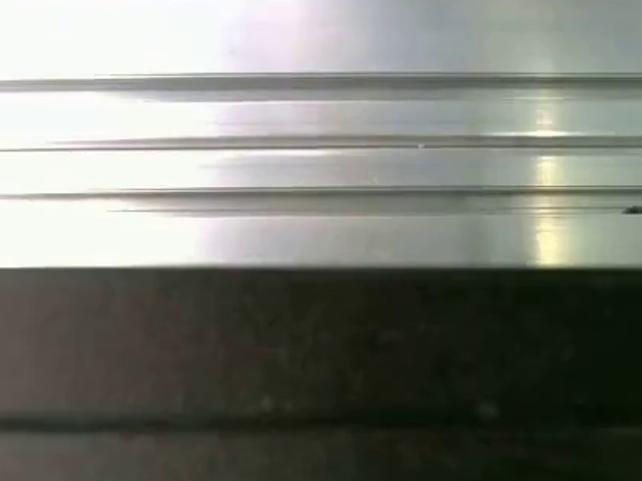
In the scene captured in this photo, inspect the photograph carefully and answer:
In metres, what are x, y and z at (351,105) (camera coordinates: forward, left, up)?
(0.215, -0.011, 0.047)

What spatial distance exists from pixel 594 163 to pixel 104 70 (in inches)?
6.91

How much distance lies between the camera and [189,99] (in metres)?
0.217

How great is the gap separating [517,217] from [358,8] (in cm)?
9.7

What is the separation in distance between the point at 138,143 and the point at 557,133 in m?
0.147

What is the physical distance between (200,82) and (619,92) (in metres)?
0.148

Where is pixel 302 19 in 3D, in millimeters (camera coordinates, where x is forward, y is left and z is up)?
(217, 6, 77)

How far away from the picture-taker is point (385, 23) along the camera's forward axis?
217 millimetres

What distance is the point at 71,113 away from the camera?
0.217m

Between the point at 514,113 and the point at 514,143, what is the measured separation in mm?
10

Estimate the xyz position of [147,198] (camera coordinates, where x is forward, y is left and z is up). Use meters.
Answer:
(0.243, 0.068, 0.016)

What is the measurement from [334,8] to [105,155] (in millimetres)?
96

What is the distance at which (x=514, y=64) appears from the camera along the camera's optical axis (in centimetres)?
21.5

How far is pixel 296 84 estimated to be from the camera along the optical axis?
216 mm

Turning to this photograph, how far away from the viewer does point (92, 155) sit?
0.220m

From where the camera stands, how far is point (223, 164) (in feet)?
0.728

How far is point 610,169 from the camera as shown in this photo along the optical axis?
216 millimetres

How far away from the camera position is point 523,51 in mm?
215
